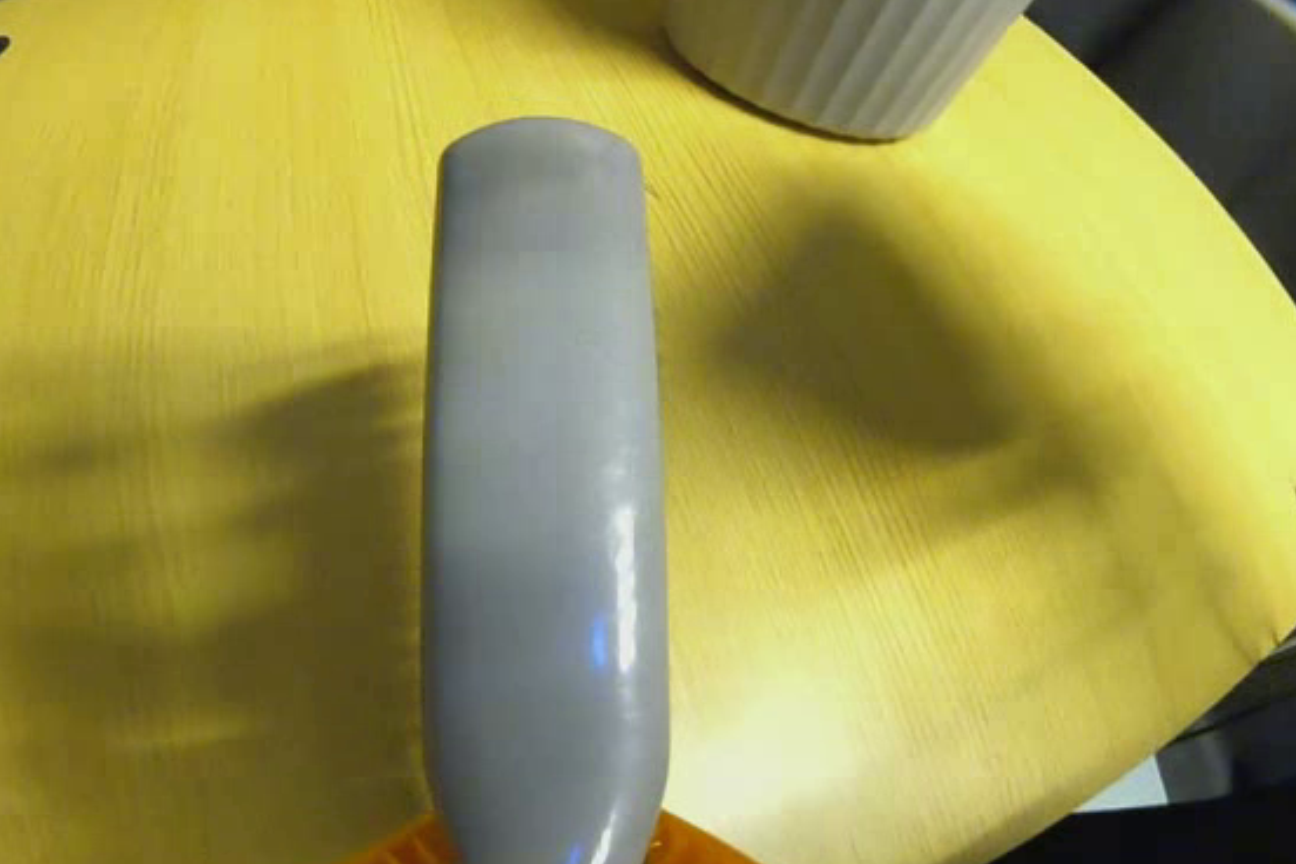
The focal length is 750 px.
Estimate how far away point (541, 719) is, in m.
0.101
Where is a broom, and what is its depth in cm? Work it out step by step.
Position in the image: (545, 524)
Opposite edges: (426, 711), (667, 711)
Apparent size = 667 - 426 = 241 px
True size ≈ 3.6 cm
Distance from the camera = focal length * true size / apparent size = 750 * 3.6 / 241 = 11.2 cm
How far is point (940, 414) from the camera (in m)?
0.305
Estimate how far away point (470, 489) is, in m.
0.110
